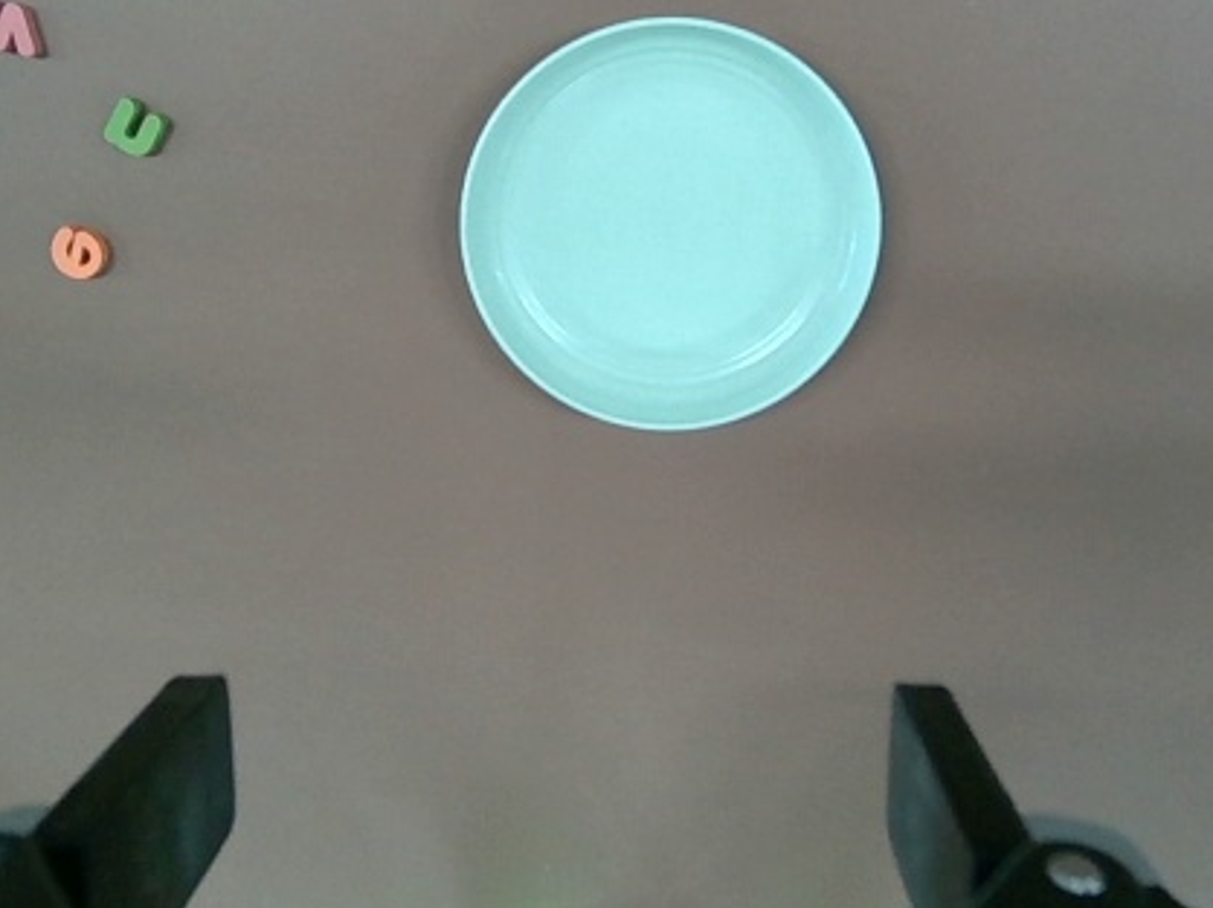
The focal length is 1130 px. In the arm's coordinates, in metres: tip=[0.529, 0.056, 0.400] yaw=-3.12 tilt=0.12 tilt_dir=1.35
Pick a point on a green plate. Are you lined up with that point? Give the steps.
Green plate: pixel (668, 224)
Where the gripper would land: (639, 233)
Offset right in the image ≈ 0.014 m
Offset up in the image ≈ 0.004 m
Image right, in the arm's axes = (cos(yaw), sin(yaw)) = (cos(-3.12), sin(-3.12)) = (-1.000, -0.022)
Image up, in the arm's axes = (-sin(yaw), cos(yaw)) = (0.022, -1.000)
Move = offset right · image right + offset up · image up = 0.014 · (-1.000, -0.022) + 0.004 · (0.022, -1.000) = (-0.014, -0.004) m
New position = tip + move = (0.529, 0.056) + (-0.014, -0.004) = (0.515, 0.052) m
Distance to move = √((-0.014)² + (-0.004)²) = 0.015 m
Lined up (within 0.02 m)? 0.015 < 0.02, so yes
